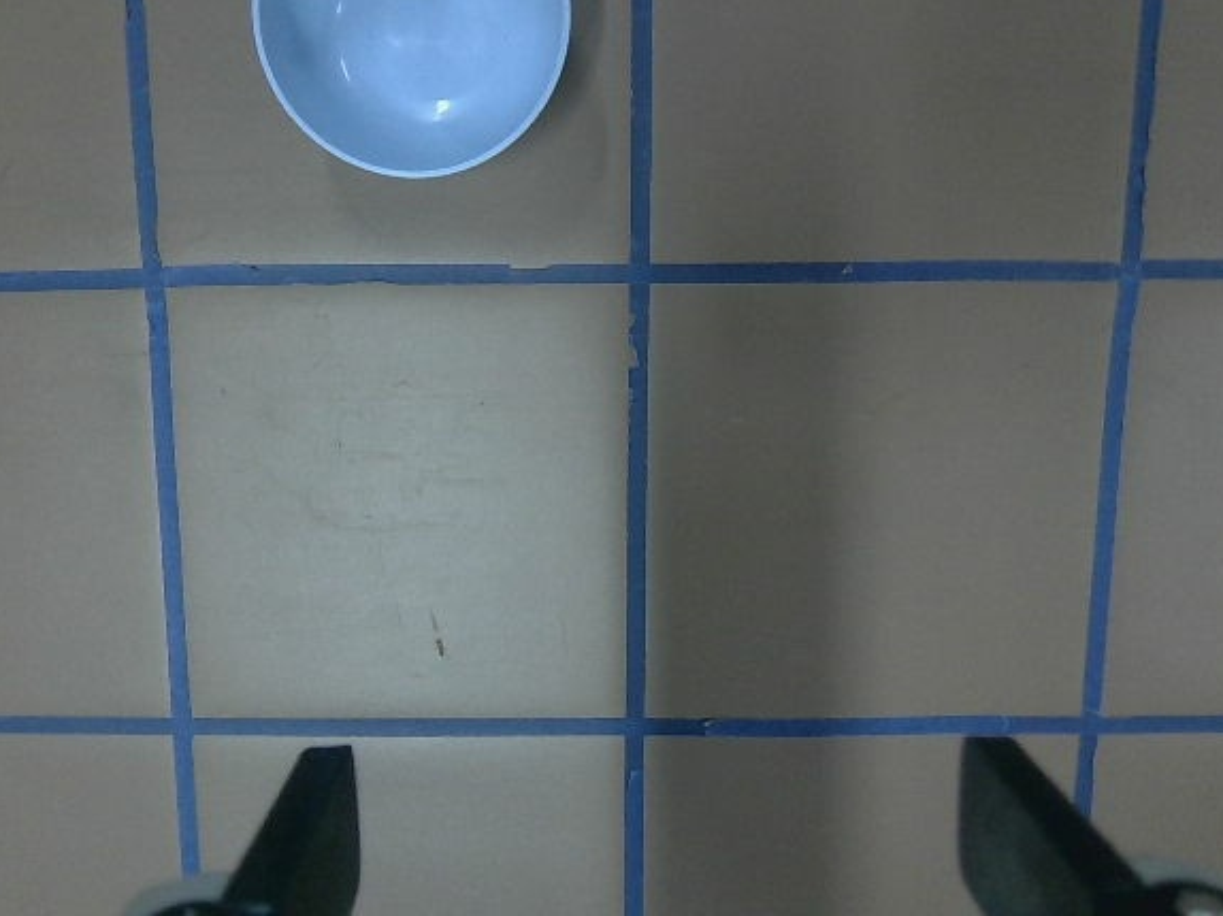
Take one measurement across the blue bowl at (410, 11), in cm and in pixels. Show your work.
Real size: about 13.3 cm
Opposite edges: (256, 35), (567, 35)
Size in the image = 567 - 256 = 311 px
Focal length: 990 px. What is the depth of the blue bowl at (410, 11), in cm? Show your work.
Distance from the camera = focal length * real size / size in the image = 990 * 13.3 / 311 = 42.3 cm
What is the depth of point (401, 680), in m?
0.524
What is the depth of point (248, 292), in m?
0.493
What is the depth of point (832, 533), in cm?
50.9
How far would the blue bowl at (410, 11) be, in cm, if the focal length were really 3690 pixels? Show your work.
Distance from the camera = focal length * real size / size in the image = 3690 * 13.3 / 311 = 157.8 cm
